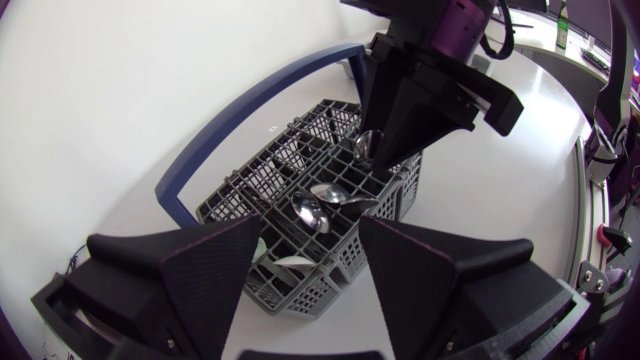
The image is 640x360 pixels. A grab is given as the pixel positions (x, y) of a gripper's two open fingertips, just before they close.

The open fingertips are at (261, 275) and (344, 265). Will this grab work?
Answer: Yes

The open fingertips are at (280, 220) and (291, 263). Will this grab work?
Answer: No

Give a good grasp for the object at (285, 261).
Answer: [[293, 251], [309, 286]]

